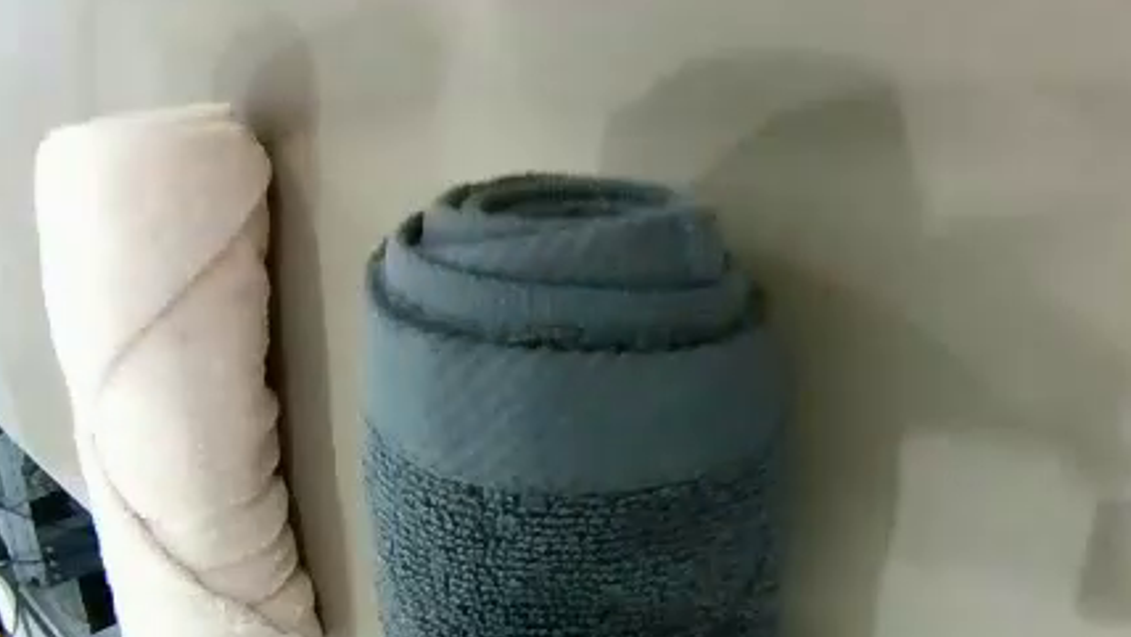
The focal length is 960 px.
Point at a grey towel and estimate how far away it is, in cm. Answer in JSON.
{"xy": [577, 593], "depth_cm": 15.0}
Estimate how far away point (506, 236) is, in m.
0.143
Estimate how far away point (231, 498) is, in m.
0.280
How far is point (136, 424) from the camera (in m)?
0.257
